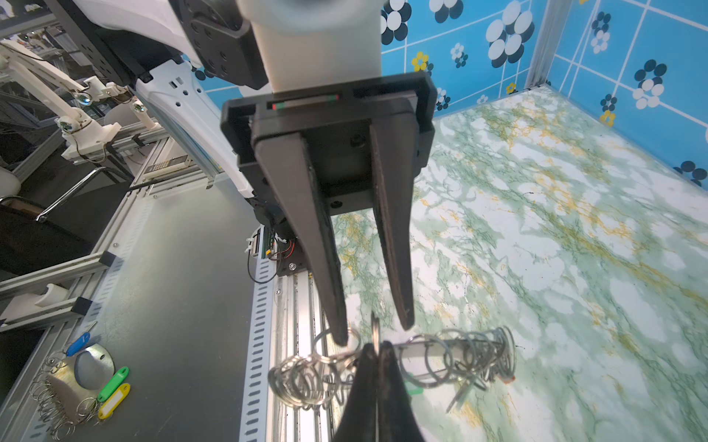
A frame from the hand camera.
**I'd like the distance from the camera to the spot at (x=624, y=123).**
about 570 mm

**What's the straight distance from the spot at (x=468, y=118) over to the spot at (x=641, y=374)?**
about 585 mm

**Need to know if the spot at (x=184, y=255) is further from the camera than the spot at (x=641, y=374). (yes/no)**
yes

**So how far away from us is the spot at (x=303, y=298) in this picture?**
about 458 mm

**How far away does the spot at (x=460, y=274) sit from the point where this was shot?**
about 432 mm

